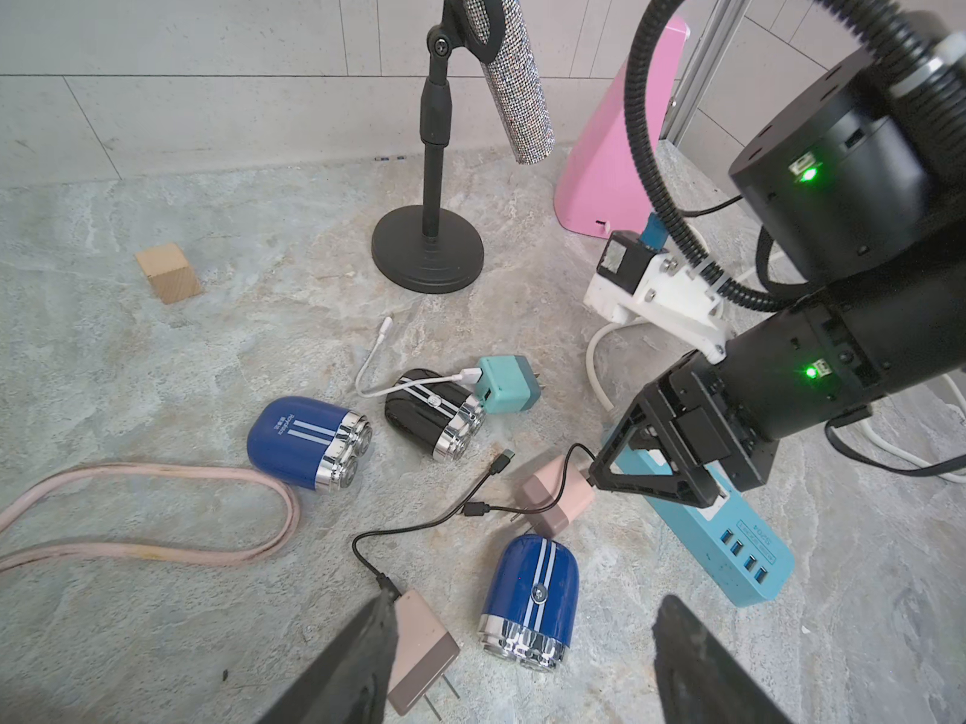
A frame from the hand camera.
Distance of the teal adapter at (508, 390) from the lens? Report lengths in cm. 32.9
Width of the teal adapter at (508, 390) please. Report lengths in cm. 5.2
